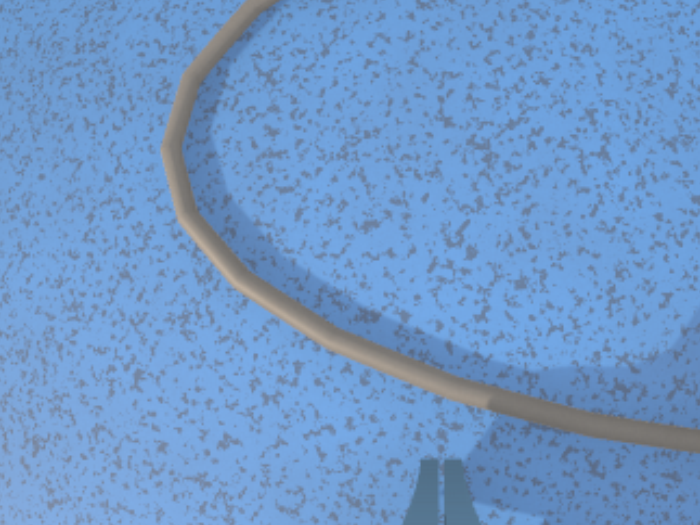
### Suppose you drive the end effector forward by 2 in. Would you still come up short of the point at x=85, y=259?
No.

### Tell me the gap between the fingertips and the point at x=616, y=178.
2.7 in.

### how much further does the gripper need to advance to be level with the point at x=87, y=205
1.6 in.

### In end-effector terms, how much left/right and up/down until the tool tip points at the point at x=87, y=205?
Left 3.2 in and up 1.7 in.

### Estimate the sideways and vertical offset of the point at x=85, y=259 from the gripper's line of sight.
Left 3.2 in and up 1.3 in.

